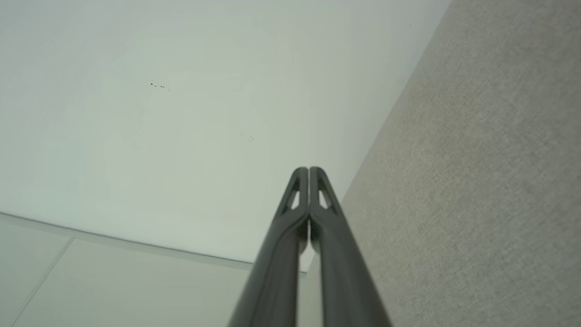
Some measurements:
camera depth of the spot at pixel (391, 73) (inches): 22.8
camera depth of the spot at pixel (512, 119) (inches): 7.0
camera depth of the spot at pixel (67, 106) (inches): 29.8
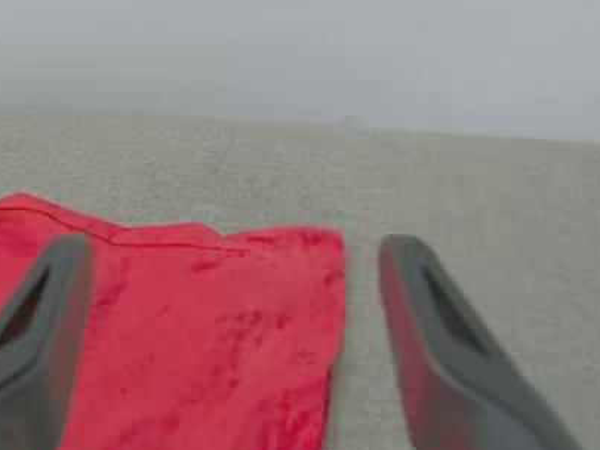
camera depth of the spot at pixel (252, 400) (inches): 10.3
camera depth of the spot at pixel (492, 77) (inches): 24.2
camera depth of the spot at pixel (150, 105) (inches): 25.8
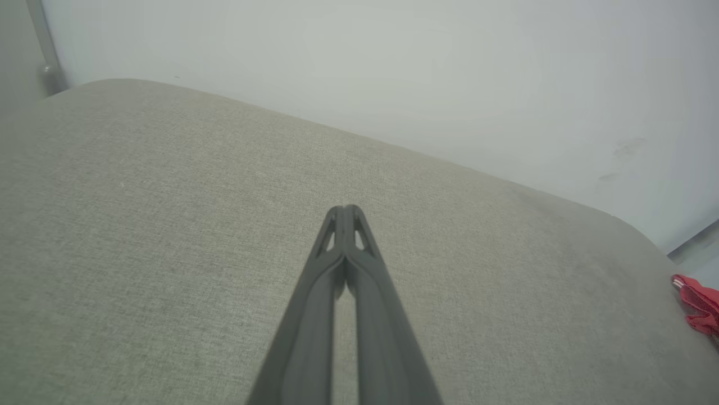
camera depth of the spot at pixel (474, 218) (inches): 14.6
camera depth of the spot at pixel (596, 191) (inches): 30.2
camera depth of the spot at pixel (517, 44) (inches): 21.8
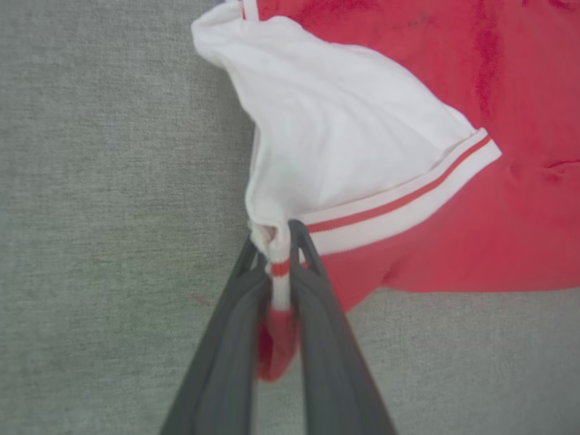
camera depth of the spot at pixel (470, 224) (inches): 6.4
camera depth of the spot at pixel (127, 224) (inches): 5.0
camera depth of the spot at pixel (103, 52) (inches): 5.2
